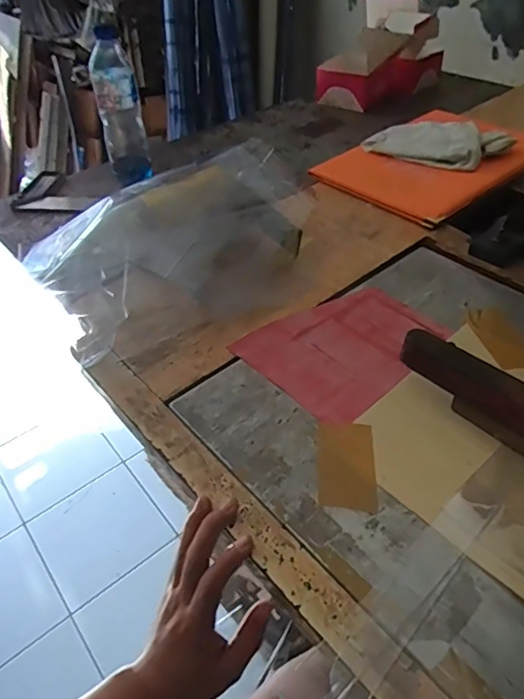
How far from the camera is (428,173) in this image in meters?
0.794

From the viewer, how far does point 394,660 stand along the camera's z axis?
33.1 cm

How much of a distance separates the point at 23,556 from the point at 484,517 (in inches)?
52.47

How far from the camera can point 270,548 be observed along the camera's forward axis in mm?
392

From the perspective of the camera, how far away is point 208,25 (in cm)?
204.3

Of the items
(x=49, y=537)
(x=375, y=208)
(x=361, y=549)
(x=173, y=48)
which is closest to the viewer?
(x=361, y=549)

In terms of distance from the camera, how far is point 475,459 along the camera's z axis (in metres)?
0.430

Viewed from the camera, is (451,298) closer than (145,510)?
Yes

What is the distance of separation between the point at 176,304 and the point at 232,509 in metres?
0.254

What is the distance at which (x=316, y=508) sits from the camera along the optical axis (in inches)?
16.13

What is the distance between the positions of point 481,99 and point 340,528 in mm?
1078

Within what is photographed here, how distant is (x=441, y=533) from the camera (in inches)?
15.03

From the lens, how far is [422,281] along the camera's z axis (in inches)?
24.36

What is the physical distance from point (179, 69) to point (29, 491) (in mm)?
1692

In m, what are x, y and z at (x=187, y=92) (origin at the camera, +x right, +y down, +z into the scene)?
(-0.306, -1.060, 2.109)

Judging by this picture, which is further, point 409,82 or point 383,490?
point 409,82

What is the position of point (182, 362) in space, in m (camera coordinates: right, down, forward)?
(-0.084, 0.014, 0.540)

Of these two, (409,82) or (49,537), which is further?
(49,537)

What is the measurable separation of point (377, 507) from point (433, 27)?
107.7 centimetres

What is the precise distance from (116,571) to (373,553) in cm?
110.5

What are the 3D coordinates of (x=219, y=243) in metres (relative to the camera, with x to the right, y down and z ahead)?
(-0.052, -0.128, 0.618)

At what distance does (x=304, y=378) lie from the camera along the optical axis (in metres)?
0.519

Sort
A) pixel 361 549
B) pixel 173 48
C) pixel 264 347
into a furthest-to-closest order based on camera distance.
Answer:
pixel 173 48
pixel 264 347
pixel 361 549
